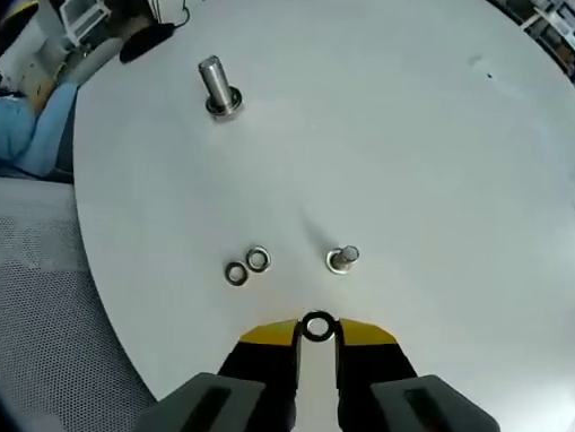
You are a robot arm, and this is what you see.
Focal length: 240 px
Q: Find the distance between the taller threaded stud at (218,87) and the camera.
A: about 18.3 cm
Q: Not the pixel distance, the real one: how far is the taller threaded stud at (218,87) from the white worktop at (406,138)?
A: about 18.4 cm
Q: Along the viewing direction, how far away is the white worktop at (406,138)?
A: about 20.5 cm
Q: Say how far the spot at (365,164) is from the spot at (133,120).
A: about 28.5 cm
